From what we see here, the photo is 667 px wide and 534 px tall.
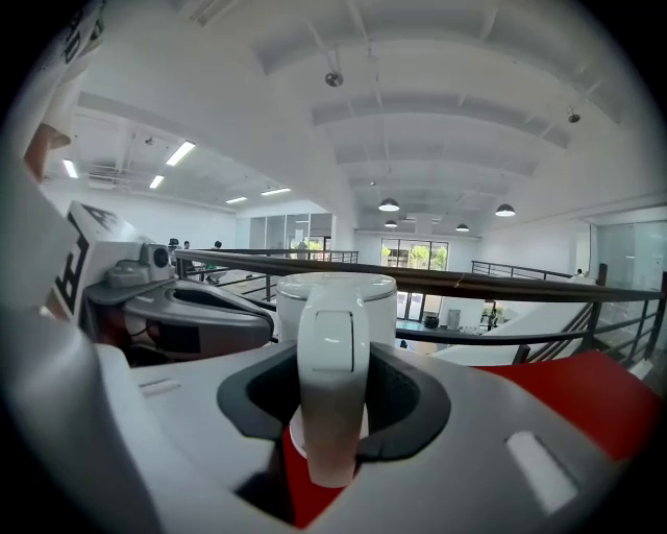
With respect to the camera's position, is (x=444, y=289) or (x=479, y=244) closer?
(x=444, y=289)

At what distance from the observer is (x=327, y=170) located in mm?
3580

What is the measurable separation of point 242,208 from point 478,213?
10.239 m

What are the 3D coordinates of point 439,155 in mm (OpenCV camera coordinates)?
(2481, -2626, 2978)

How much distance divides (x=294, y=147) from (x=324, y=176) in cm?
127.3

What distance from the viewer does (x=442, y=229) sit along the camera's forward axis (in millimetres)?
5745

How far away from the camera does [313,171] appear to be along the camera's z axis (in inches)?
120.99

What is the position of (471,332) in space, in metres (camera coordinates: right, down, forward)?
(6.270, 3.179, 5.674)

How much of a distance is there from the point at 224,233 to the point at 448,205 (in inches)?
378.67

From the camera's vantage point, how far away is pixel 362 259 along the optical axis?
7.112m

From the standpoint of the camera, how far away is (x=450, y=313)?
19.991 ft

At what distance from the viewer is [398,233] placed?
6.458 meters

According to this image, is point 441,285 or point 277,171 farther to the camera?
point 277,171

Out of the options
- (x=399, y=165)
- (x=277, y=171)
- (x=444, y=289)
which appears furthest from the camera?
(x=399, y=165)

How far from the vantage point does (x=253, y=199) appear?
594.9cm

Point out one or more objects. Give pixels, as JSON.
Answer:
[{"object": "upright white handle", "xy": [331, 386]}]

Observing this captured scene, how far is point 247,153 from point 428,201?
20.417ft

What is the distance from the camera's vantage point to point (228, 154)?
1.363 metres
